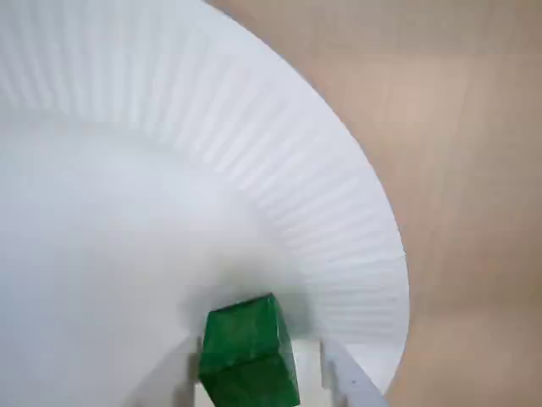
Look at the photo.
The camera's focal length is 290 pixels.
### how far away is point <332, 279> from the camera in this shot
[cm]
8.5 cm

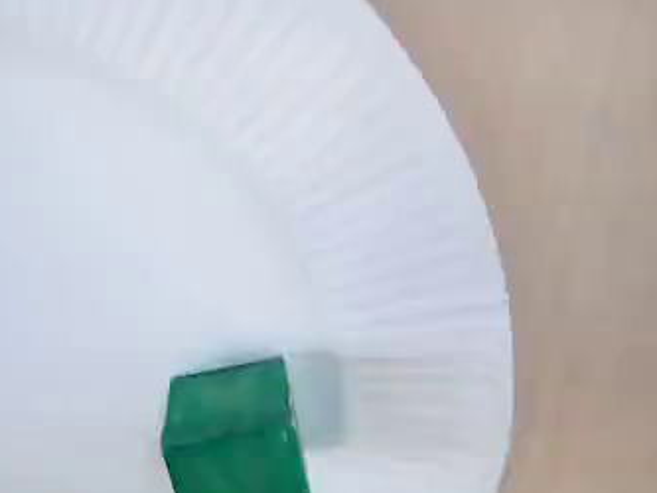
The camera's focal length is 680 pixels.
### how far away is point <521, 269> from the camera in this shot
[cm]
12.9 cm

